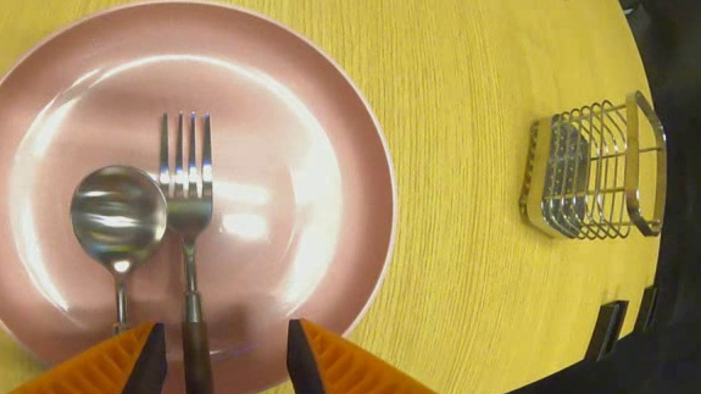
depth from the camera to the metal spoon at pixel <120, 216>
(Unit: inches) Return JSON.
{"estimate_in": 5.8}
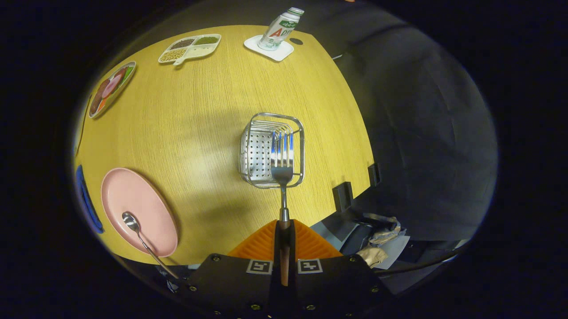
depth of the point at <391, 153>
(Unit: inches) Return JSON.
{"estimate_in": 29.2}
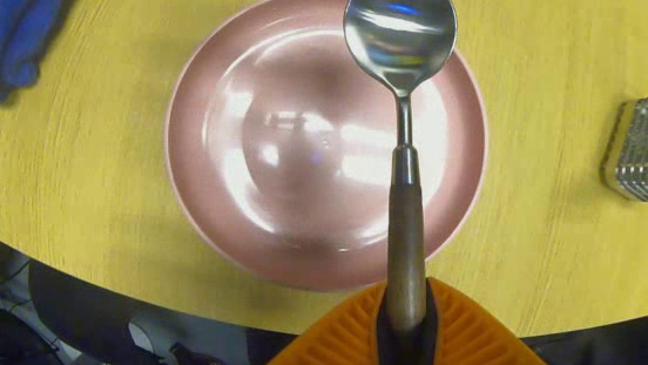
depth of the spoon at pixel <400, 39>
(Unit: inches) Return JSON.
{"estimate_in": 5.4}
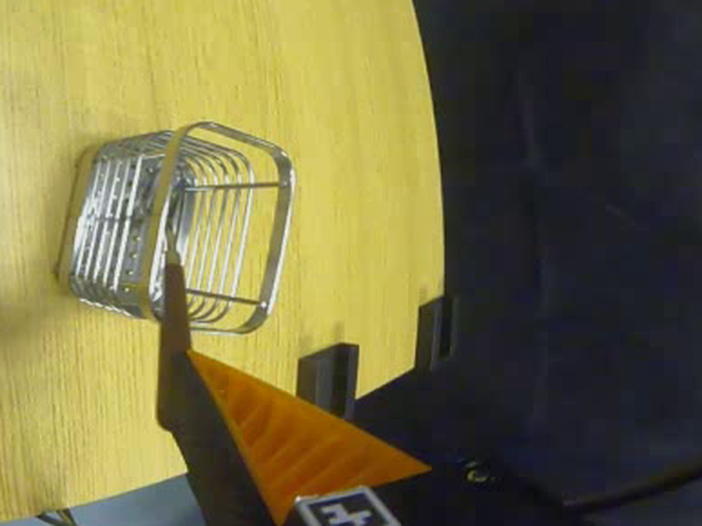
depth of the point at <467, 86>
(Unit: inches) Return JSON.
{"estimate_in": 37.3}
